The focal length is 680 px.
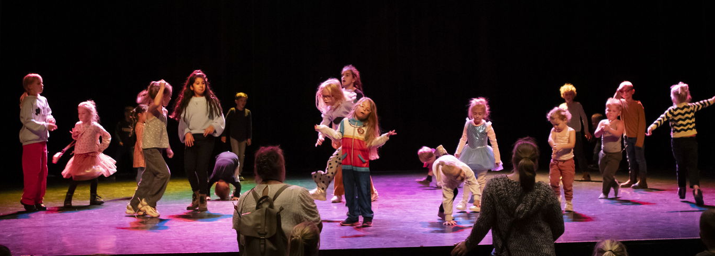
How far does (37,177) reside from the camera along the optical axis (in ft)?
23.0

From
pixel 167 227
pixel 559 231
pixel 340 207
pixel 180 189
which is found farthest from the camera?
pixel 180 189

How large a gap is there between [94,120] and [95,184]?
28.5 inches

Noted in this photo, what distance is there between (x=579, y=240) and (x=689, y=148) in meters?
3.24

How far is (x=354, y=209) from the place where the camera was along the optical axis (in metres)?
5.87

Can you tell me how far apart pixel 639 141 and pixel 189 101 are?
521 cm

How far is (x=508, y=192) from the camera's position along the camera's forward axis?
335 centimetres

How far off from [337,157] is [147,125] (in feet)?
6.02

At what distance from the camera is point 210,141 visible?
22.0 ft

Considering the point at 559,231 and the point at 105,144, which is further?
the point at 105,144

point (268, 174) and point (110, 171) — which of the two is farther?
point (110, 171)

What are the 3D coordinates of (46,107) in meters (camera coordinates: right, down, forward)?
(-3.19, -0.21, 6.99)

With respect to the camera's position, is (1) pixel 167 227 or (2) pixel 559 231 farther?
(1) pixel 167 227

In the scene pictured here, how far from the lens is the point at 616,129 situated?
7717mm

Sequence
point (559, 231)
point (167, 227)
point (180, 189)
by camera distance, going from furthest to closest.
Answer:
point (180, 189)
point (167, 227)
point (559, 231)

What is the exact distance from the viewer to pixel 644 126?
26.7ft

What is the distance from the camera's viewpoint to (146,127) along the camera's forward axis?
6.47m

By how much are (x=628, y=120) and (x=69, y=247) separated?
6264 mm

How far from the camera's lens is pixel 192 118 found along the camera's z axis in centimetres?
663

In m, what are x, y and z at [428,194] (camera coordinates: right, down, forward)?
(0.87, 0.82, 8.33)

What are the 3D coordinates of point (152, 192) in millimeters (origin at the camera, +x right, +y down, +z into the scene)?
(-1956, 615, 6508)

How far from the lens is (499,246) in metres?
3.45

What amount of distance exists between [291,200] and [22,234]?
3072mm
